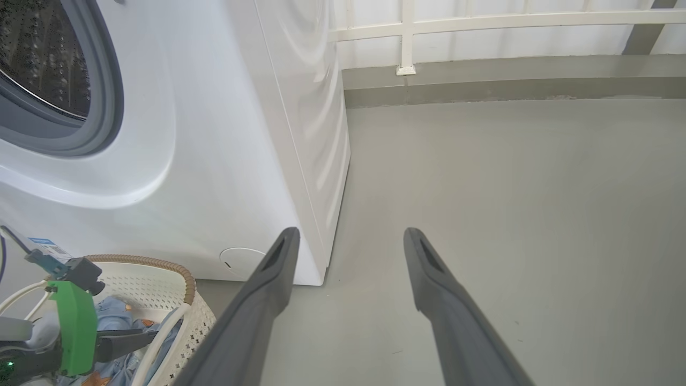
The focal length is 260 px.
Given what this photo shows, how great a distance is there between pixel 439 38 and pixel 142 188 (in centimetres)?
107.9

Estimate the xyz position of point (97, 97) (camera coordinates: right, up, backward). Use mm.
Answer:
(-244, 95, -257)

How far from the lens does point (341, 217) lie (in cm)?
57.6

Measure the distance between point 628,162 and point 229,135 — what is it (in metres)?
0.841

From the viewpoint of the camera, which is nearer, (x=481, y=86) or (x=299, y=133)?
(x=299, y=133)

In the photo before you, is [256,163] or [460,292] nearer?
[460,292]

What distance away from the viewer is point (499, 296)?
1.340 ft

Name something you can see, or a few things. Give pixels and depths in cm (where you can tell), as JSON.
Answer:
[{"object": "drum", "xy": [43, 59]}, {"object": "washing machine", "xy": [225, 161], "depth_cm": 27.4}]

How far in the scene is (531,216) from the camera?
513 mm

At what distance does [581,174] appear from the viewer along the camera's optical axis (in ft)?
1.899

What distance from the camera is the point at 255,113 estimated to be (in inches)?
9.07

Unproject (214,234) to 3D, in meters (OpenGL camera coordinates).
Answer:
(-0.179, -0.059, -0.373)

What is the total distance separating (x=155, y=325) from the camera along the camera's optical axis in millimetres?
421

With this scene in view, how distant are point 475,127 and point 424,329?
627 millimetres

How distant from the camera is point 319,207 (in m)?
0.408

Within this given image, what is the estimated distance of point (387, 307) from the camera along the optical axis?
1.372ft

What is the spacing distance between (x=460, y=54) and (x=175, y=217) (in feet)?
3.683

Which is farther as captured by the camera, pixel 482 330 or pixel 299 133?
pixel 299 133
